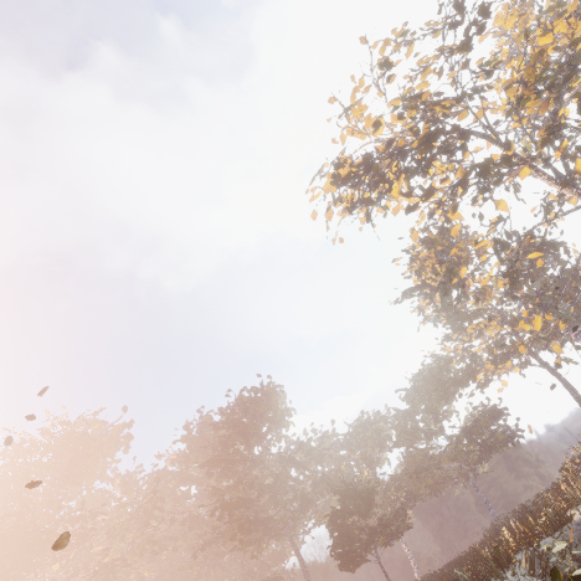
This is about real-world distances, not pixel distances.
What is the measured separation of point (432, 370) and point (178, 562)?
4784 centimetres

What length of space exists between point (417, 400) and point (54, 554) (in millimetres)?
41665

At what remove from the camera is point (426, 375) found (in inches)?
1988

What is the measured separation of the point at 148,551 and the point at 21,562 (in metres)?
15.1

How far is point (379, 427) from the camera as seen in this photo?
2238 inches

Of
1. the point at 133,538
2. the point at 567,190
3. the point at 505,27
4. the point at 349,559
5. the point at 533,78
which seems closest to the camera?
the point at 533,78

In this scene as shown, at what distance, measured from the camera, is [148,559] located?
5132cm

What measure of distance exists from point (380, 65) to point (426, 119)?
14.5ft

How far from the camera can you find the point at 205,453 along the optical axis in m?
65.0

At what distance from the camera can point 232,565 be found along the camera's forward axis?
210 feet

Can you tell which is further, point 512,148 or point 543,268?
point 543,268

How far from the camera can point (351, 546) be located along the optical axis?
31104 millimetres

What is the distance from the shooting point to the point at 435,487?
47658 mm

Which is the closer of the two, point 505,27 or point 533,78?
point 533,78

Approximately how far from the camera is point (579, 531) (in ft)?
54.8

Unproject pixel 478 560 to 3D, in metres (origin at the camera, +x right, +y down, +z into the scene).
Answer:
(9.64, 13.68, 20.65)

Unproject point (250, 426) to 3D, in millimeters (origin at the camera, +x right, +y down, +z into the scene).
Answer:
(-4662, 16062, 48471)

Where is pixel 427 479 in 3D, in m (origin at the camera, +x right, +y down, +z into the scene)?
(16.31, 22.17, 47.52)

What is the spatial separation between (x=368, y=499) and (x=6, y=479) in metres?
39.4

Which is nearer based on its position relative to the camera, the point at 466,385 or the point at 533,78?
the point at 533,78

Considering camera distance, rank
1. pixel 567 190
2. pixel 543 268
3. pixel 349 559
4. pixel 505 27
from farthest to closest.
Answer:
pixel 543 268, pixel 505 27, pixel 349 559, pixel 567 190

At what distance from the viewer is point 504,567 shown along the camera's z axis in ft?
55.8

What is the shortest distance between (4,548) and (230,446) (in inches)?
876
